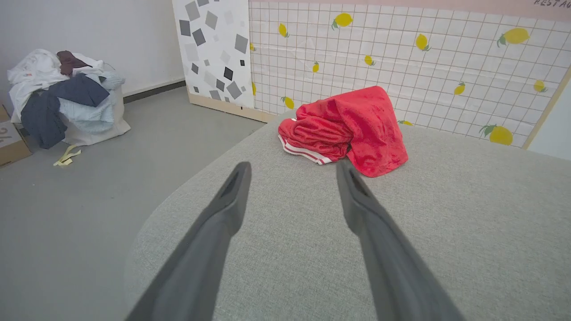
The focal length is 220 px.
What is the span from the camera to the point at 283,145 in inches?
15.82

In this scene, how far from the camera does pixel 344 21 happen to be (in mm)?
872

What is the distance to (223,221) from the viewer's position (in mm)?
76

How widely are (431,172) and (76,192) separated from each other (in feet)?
3.684

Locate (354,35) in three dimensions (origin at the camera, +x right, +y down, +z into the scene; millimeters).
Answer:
(281, -477, 881)

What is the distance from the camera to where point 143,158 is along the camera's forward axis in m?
0.991

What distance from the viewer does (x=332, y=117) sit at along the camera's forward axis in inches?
12.49

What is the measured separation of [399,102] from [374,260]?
1004mm

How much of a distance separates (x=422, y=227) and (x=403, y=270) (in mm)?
233

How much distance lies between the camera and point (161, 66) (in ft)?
5.417

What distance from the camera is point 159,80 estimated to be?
1.685m

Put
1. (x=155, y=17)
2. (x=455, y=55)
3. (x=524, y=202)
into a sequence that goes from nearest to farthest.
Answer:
1. (x=524, y=202)
2. (x=455, y=55)
3. (x=155, y=17)

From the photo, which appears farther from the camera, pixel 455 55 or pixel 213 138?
pixel 213 138

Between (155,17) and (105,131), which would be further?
(155,17)

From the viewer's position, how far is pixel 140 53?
1.492 metres

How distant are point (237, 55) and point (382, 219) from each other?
49.50 inches

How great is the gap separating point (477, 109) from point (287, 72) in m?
0.813

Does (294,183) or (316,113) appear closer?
(294,183)

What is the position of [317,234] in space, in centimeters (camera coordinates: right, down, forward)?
(3.6, 9.3, 24.4)

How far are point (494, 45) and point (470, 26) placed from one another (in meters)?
0.105

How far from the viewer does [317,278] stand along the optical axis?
0.210 m

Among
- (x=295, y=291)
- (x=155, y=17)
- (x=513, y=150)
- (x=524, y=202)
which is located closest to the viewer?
(x=295, y=291)

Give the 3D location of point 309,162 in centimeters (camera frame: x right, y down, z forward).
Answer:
(3.9, 1.7, 35.3)
